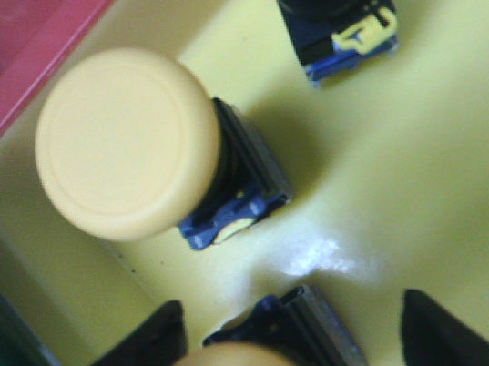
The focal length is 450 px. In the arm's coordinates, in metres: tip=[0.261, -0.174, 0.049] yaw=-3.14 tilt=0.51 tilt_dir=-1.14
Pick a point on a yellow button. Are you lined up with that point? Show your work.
Yellow button: pixel (128, 134)
Going straight down, the gripper lands at: (300, 331)
Gap right in the image ~ -0.024 m
Gap up in the image ~ 0.043 m
Image right, in the arm's axes = (cos(yaw), sin(yaw)) = (cos(-3.14), sin(-3.14)) = (-1.000, -0.002)
Image up, in the arm's axes = (-sin(yaw), cos(yaw)) = (0.002, -1.000)
Move = gap right * image right + gap up * image up = -0.024 * (-1.000, -0.002) + 0.043 * (0.002, -1.000) = (0.024, -0.043) m
Target = tip + move = (0.261, -0.174) + (0.024, -0.043) = (0.285, -0.217) m
Distance to move = sqrt(0.024**2 + (-0.043)**2) = 0.049 m
Lined up (within 0.02 m)? 0.049 >= 0.02, so no
